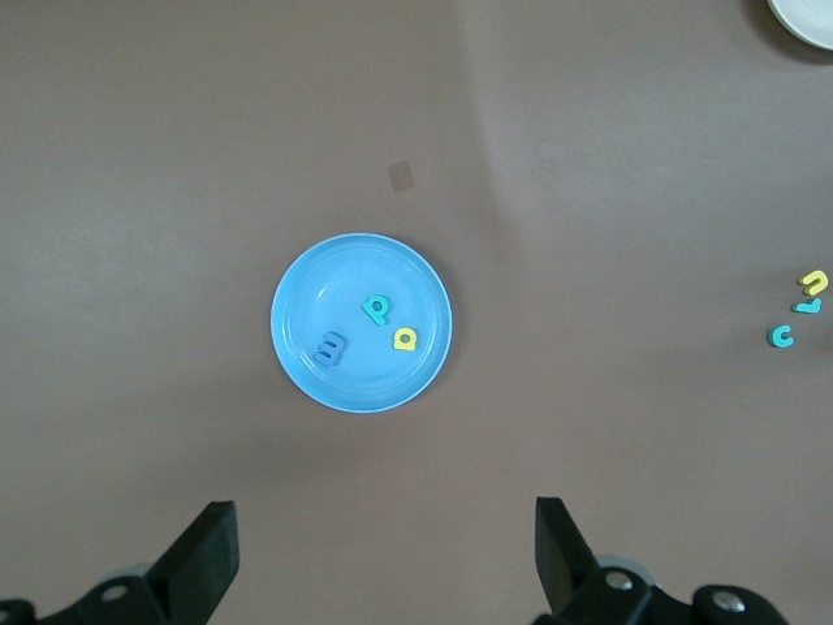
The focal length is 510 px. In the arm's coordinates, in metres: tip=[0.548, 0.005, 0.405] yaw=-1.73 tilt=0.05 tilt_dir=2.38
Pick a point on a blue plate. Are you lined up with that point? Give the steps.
Blue plate: pixel (359, 306)
Spot straight below the gripper: (421, 326)
Error right in the image ≈ -0.070 m
Error up in the image ≈ 0.024 m
Image right, in the arm's axes = (cos(yaw), sin(yaw)) = (cos(-1.73), sin(-1.73)) = (-0.159, -0.987)
Image up, in the arm's axes = (-sin(yaw), cos(yaw)) = (0.987, -0.159)
Move = error right * image right + error up * image up = -0.070 * (-0.159, -0.987) + 0.024 * (0.987, -0.159) = (0.035, 0.065) m
Goal = tip + move = (0.548, 0.005) + (0.035, 0.065) = (0.583, 0.070) m
Length of the move = sqrt(0.035^2 + 0.065^2) = 0.074 m
Lined up (within 0.02 m)? 0.074 >= 0.02, so no
